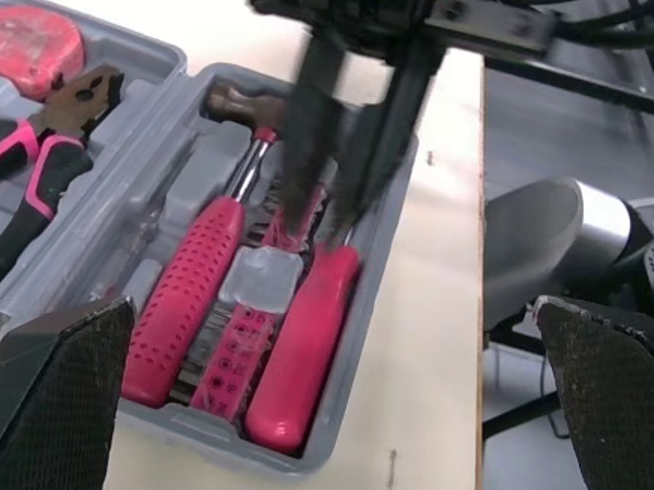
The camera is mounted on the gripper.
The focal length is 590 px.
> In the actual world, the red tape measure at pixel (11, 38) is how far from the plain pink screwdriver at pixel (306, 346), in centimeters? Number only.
21.9
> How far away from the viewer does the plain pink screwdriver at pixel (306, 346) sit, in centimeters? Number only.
21.9
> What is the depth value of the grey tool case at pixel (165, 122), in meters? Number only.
0.282
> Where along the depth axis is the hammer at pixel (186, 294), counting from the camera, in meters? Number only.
0.225
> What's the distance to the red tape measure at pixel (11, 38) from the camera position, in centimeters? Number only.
29.1
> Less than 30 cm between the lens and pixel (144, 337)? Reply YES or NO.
YES
